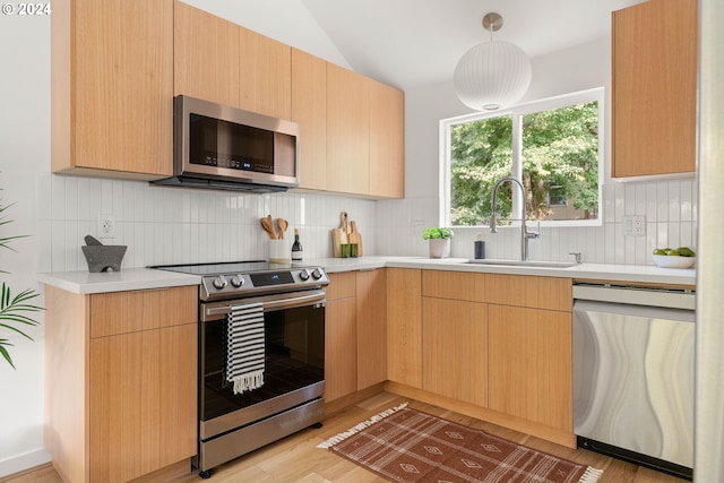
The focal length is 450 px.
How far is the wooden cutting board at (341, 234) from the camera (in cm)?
352.1
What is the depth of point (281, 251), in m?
2.947
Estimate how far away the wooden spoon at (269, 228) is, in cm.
301.0
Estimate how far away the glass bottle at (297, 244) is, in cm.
313.7
